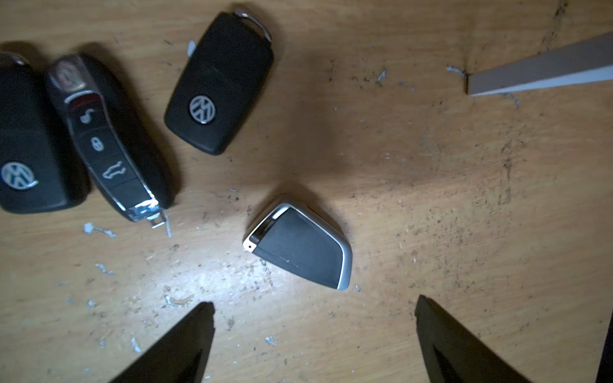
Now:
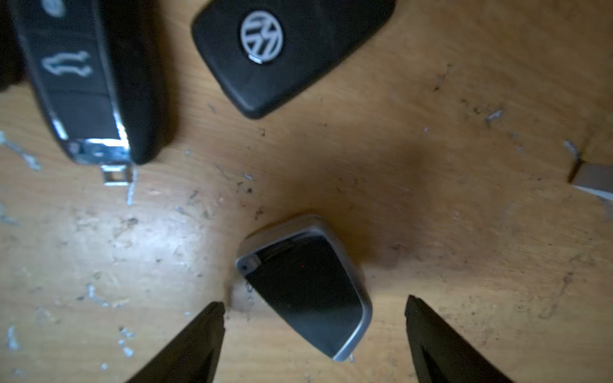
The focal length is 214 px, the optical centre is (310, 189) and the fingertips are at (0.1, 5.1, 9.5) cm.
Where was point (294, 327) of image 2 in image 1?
[300, 275]
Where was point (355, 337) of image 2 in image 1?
[346, 269]
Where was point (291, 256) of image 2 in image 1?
[275, 228]
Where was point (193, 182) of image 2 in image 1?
[201, 207]
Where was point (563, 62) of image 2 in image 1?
[415, 17]
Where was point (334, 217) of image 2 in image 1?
[299, 193]
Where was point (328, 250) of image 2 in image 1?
[298, 215]
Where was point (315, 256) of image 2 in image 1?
[291, 222]
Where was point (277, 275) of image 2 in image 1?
[273, 244]
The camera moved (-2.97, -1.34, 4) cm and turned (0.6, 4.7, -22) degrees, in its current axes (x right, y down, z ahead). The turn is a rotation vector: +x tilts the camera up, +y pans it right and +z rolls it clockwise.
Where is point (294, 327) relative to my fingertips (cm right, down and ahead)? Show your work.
In image 1: (300, 275)
Lens distortion: small
Without the rotation = (300, 275) rotated by (-0.6, -4.7, 22) degrees = (250, 265)
Disparity in y = 265 − 327 = -62 px
Pixels from centre = 265 − 189 = 76 px
Depth = (focal length × move down − pixels from centre × move ahead) / disparity = (214 × (-1.34) − 76 × 4) / (-62) = (-286.76 − 304) / (-62) = -590.76 / (-62) = 9.5 cm
Right of the camera ≈ -0.7 cm
Down from the camera ≈ 5.7 cm
Offset = (right, down, depth) − fingertips = (-0.7, 5.7, 9.5) − (0.1, 5.1, 9.5) = (-0.8, 0.6, 0.0) cm
Would closing now pinch that exact spot? yes
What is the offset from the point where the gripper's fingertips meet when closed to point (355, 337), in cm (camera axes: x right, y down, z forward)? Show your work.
In image 1: (346, 269)
Lens distortion: small
Without the rotation = (346, 269) rotated by (-0.6, -4.7, 22) degrees = (296, 276)
Disparity in y = 276 − 337 = -61 px
Pixels from centre = 276 − 189 = 87 px
Depth = (focal length × move down − pixels from centre × move ahead) / disparity = (214 × (-1.34) − 87 × 4) / (-61) = (-286.76 − 348) / (-61) = -634.76 / (-61) = 10.4 cm
Right of the camera ≈ 2.2 cm
Down from the camera ≈ 6.7 cm
Offset = (right, down, depth) − fingertips = (2.2, 6.7, 10.4) − (0.1, 5.1, 9.5) = (2.1, 1.6, 0.9) cm
Would closing now pinch that exact spot? no
